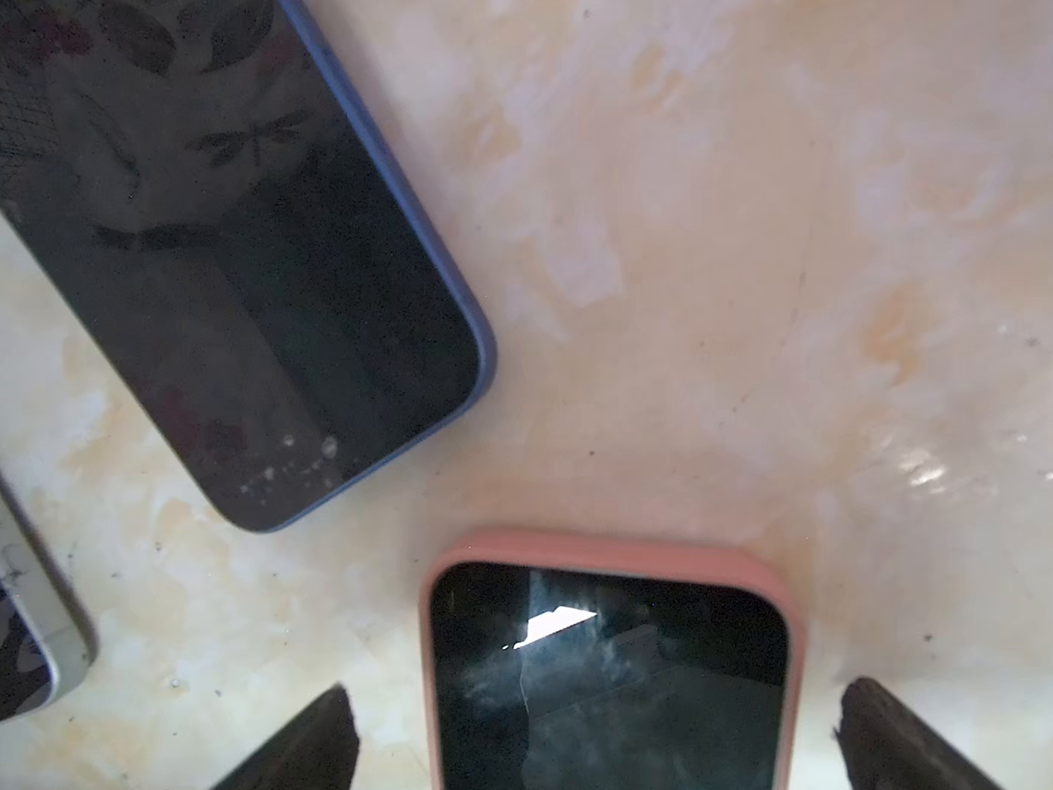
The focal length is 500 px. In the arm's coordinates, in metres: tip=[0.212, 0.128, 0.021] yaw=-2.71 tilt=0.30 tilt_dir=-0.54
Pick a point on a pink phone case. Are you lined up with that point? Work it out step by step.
Pink phone case: at (598, 546)
Spot straight below the gripper: (607, 694)
Gap right in the image ≈ -0.003 m
Gap up in the image ≈ 0.027 m
Image right, in the arm's axes = (cos(yaw), sin(yaw)) = (cos(-2.71), sin(-2.71)) = (-0.908, -0.418)
Image up, in the arm's axes = (-sin(yaw), cos(yaw)) = (0.418, -0.908)
Move = gap right × image right + gap up × image up = -0.003 × (-0.908, -0.418) + 0.027 × (0.418, -0.908) = (0.014, -0.023) m
Target = tip + move = (0.212, 0.128) + (0.014, -0.023) = (0.226, 0.105) m
Distance to move = √(0.014² + (-0.023)²) = 0.027 m
Lined up (within 0.02 m)? 0.027 ≥ 0.02, so no
